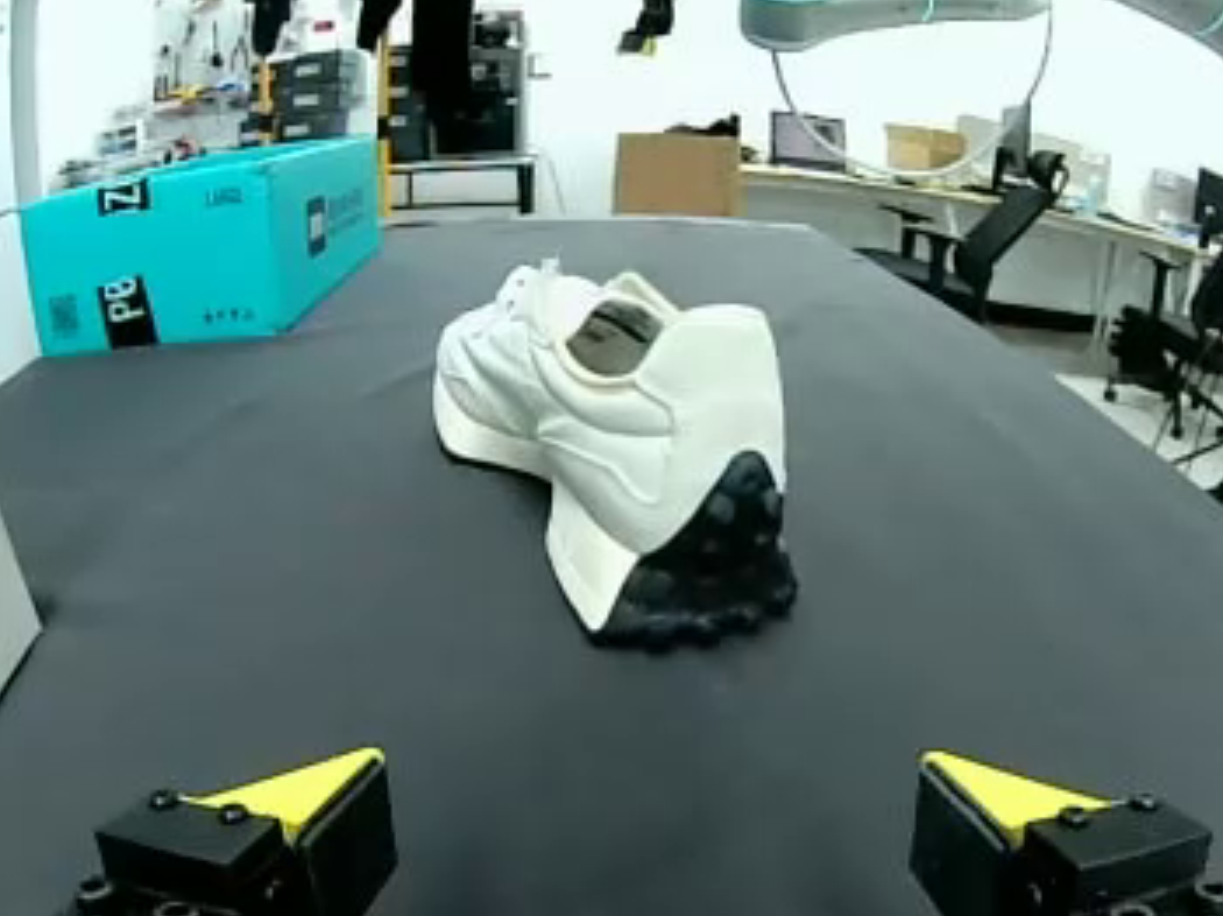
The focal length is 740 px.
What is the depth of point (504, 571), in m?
0.31
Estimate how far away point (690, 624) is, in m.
0.27
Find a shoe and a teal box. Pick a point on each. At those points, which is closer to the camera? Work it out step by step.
Shoe: at (599, 389), depth ≈ 26.1 cm
Teal box: at (225, 242), depth ≈ 52.6 cm
Comparison: 26.1 < 52.6
Answer: shoe
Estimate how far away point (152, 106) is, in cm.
265.6
